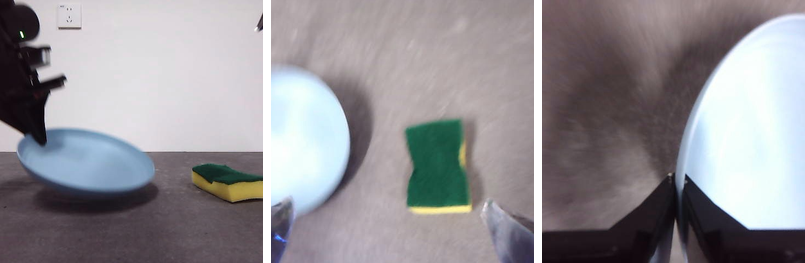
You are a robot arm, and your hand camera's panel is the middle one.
From the jaws, how far left or right is the plate at 282,143? Report lengths in centimeters. 16.1 centimeters left.
How much does the wrist need to advance for the fingertips to be even with the plate at 282,143? Report lengths in centimeters. 29.3 centimeters.
I need the approach-axis distance from the fingertips to the sponge at 439,166. Report lengths in centimeters. 17.2 centimeters.
What lateral offset do the fingertips have to make up to be aligned with the sponge at 439,166? Report lengths in centimeters. 5.3 centimeters right.
